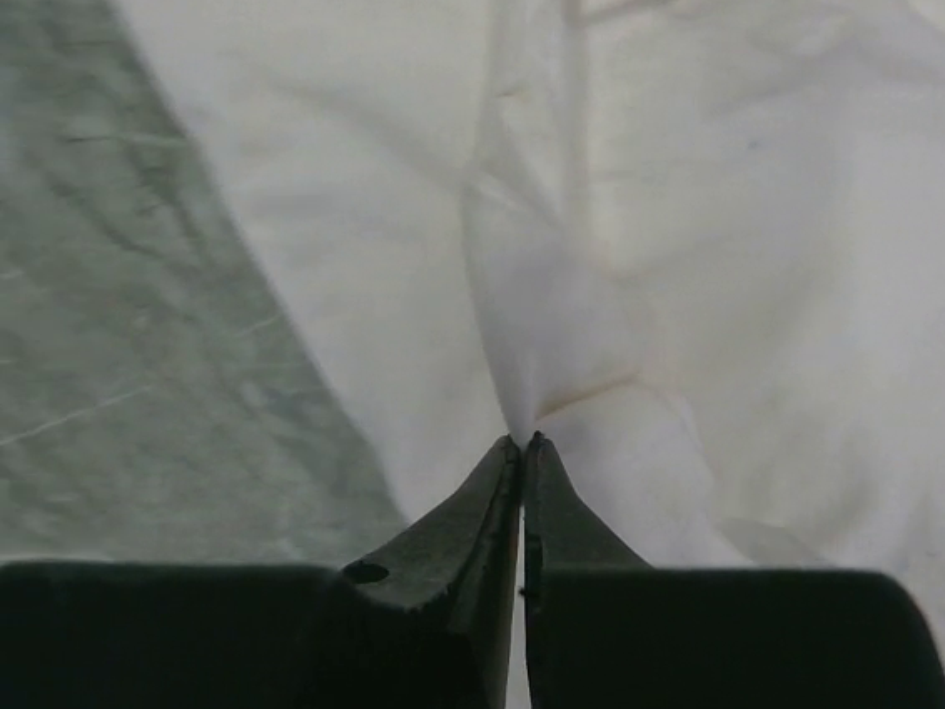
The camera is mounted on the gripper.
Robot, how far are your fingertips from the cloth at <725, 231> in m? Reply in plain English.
approx 0.092 metres
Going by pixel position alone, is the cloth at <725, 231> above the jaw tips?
yes
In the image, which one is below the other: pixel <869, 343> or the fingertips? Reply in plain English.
The fingertips appear below pixel <869, 343> in the image.
